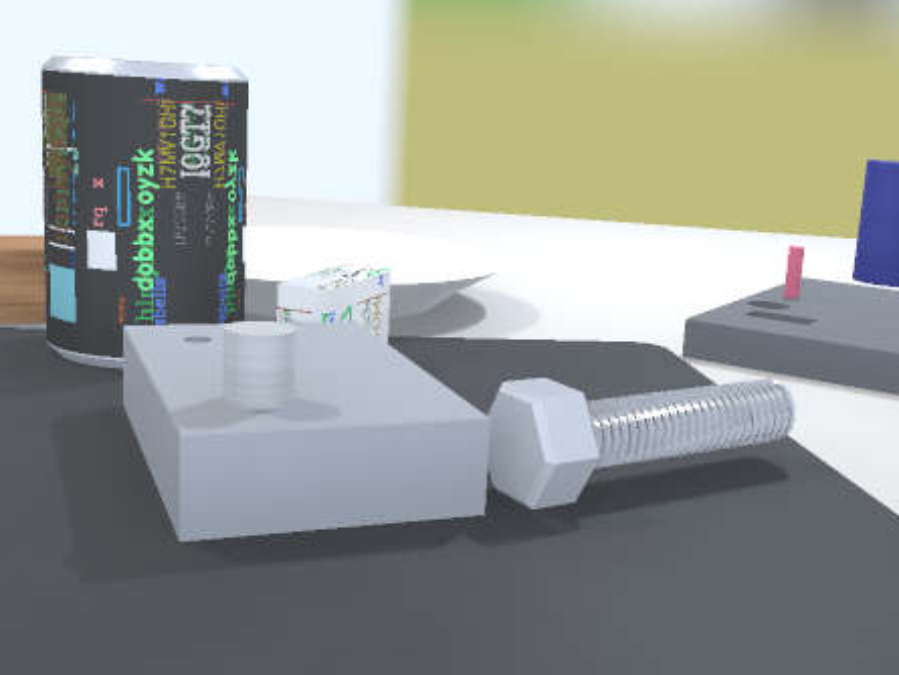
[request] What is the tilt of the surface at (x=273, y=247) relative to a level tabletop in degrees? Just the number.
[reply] 30
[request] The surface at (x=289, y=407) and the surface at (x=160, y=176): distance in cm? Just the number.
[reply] 15.5
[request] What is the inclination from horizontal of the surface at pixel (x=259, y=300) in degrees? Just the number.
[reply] 33
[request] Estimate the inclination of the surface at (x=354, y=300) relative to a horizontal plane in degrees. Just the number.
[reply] 90
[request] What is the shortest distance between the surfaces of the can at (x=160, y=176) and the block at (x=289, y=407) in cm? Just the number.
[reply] 4.3
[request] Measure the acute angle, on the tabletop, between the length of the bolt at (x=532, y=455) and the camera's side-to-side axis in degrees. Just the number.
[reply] 31
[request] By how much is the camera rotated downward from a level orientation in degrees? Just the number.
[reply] 12
